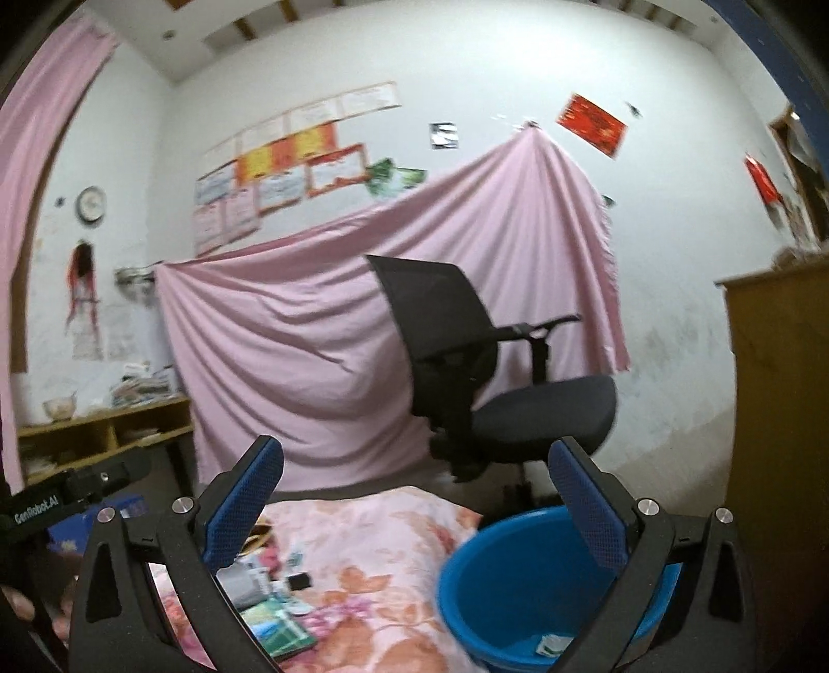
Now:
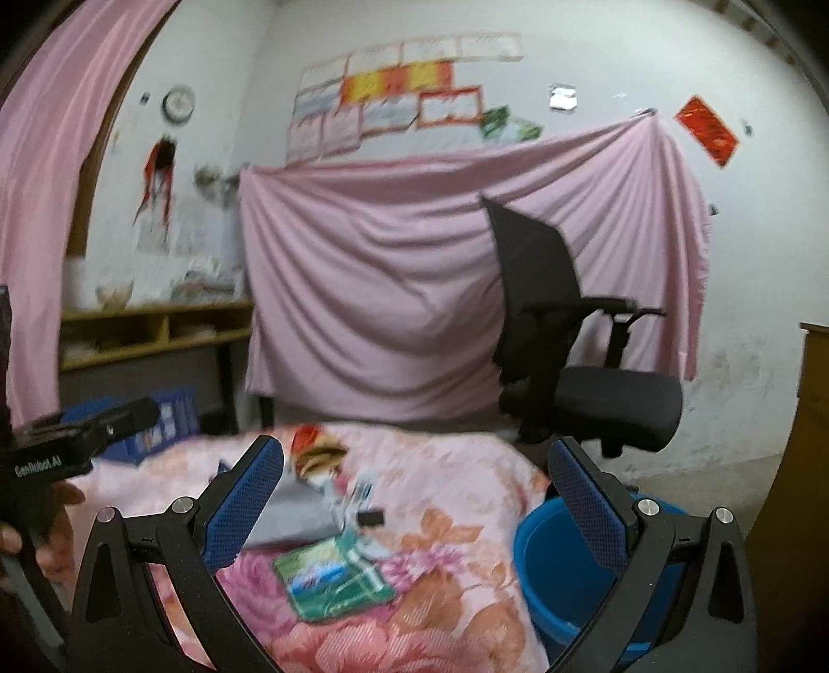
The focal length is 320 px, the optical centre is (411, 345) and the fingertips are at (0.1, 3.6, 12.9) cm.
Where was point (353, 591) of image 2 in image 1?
[281, 641]
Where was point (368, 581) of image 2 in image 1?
[292, 632]
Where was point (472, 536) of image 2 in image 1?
[381, 585]
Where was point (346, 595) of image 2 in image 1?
[277, 645]
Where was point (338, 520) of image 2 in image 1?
[262, 587]
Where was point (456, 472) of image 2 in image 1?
[370, 530]
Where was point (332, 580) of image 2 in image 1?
[267, 634]
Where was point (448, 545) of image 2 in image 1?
[360, 596]
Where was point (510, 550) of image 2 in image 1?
[427, 590]
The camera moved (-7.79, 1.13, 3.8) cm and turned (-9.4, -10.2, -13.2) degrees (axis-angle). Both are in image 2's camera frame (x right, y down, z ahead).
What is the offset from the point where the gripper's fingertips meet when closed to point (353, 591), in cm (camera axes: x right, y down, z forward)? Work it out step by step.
Same point in image 1: (281, 641)
Lens distortion: too large to triangulate
Depth by eye ≈ 16.1 cm
Right of the camera ≈ -3.8 cm
Down from the camera ≈ 16.2 cm
Offset = (right, down, depth) - fingertips = (-3.8, 16.2, 16.1) - (0.1, 3.6, 12.9) = (-3.9, 12.6, 3.2) cm
Between the fingers? no
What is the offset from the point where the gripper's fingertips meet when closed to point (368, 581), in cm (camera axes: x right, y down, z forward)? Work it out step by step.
Same point in image 1: (292, 632)
Lens distortion: too large to triangulate
Depth by eye ≈ 17.0 cm
Right of the camera ≈ -2.9 cm
Down from the camera ≈ 15.9 cm
Offset = (right, down, depth) - fingertips = (-2.9, 15.9, 17.0) - (0.1, 3.6, 12.9) = (-3.0, 12.3, 4.1) cm
Between the fingers? no
